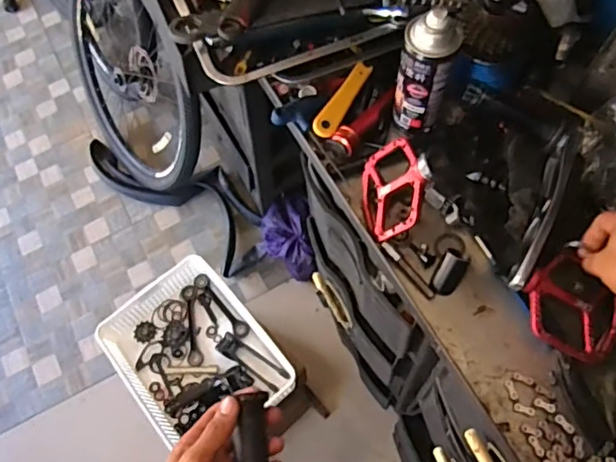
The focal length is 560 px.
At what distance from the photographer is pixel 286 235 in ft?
4.984

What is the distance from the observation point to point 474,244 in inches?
26.49

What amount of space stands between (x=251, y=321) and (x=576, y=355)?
2.137 feet

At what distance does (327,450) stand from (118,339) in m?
0.608

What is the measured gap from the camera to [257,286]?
1.596 meters

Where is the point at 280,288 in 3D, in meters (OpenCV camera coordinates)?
(-0.077, 0.162, 1.591)

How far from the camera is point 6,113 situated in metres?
1.949

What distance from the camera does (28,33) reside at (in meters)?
2.093

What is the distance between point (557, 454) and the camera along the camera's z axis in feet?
1.853

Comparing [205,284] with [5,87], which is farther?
[5,87]

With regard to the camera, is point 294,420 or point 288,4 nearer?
point 288,4

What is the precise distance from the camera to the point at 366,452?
53.97 inches

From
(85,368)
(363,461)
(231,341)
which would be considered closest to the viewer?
(231,341)

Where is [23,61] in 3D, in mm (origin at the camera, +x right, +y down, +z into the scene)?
(-1028, -611, 2033)

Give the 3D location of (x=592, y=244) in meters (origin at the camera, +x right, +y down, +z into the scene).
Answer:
(0.297, 0.014, 0.586)

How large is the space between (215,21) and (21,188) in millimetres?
1349

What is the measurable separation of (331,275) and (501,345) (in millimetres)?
411

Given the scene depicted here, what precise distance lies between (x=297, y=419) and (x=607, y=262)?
1.040m

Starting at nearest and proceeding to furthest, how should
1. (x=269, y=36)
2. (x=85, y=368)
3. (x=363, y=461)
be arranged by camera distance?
(x=269, y=36), (x=363, y=461), (x=85, y=368)

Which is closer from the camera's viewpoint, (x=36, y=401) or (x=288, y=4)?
(x=288, y=4)

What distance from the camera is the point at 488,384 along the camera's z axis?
604 millimetres

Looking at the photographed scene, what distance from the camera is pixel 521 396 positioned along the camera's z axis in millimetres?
595

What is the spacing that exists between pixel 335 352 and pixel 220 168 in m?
0.668
